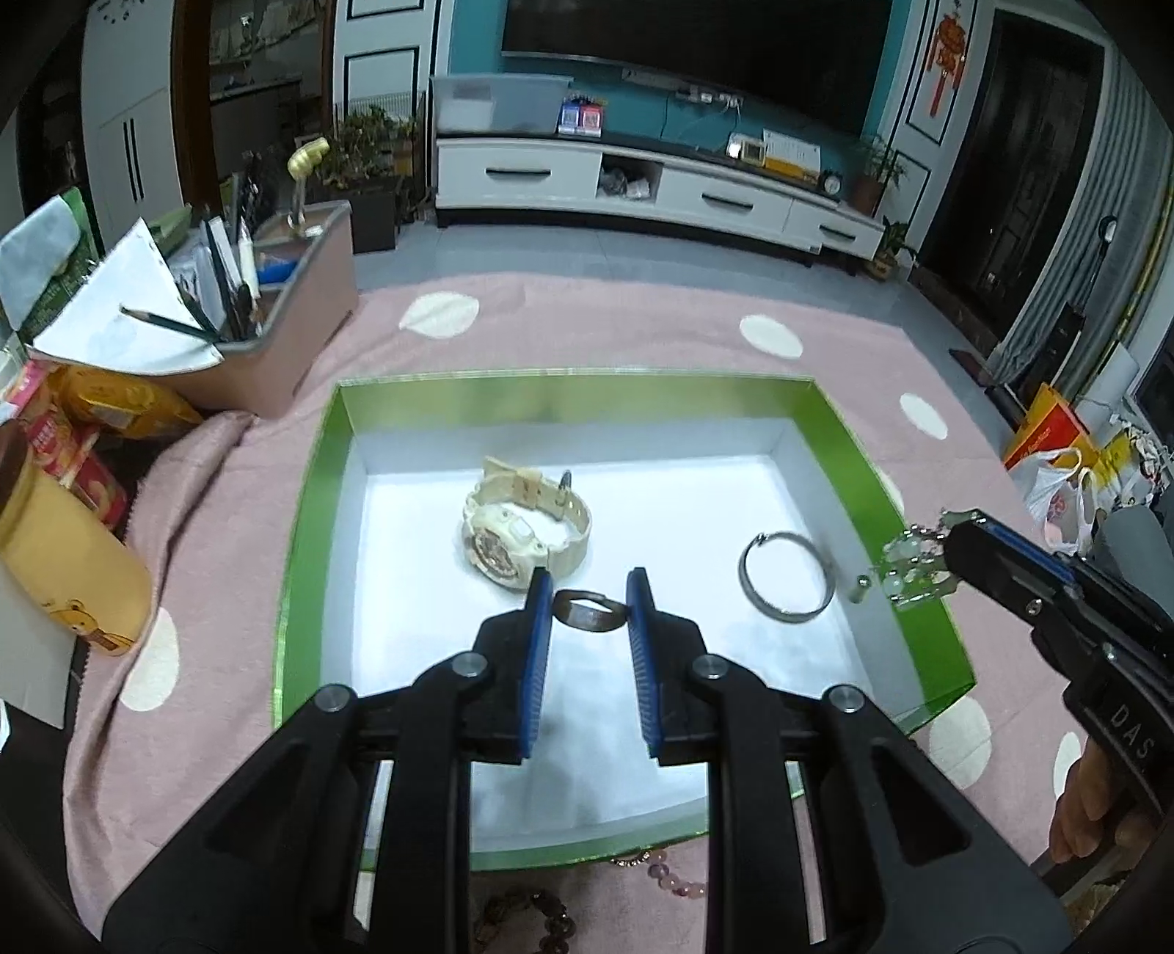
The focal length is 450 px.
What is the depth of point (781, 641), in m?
0.215
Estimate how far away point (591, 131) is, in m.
1.352
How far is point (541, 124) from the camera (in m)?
1.269
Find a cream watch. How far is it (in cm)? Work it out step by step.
Location: (503, 544)
Edges: (463, 517), (588, 538)
Span in the image = sqrt((588 - 463)^2 + (538 - 517)^2) = 127 px
Real span ≈ 5.9 cm
Depth = focal length * real span / span in the image = 450 * 5.9 / 127 = 20.9 cm
